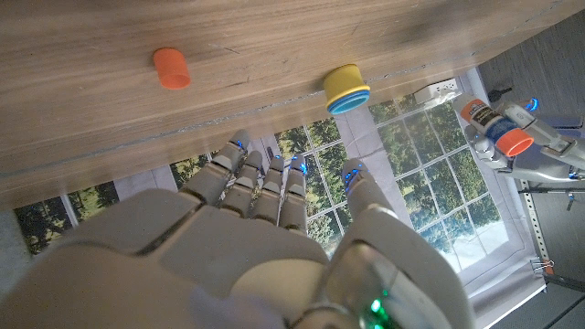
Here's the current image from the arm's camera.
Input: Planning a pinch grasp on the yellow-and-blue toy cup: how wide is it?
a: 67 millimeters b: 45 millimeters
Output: a: 67 millimeters
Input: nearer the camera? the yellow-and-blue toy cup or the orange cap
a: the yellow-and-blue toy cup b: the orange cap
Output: b: the orange cap
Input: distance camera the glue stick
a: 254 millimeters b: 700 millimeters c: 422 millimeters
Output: a: 254 millimeters
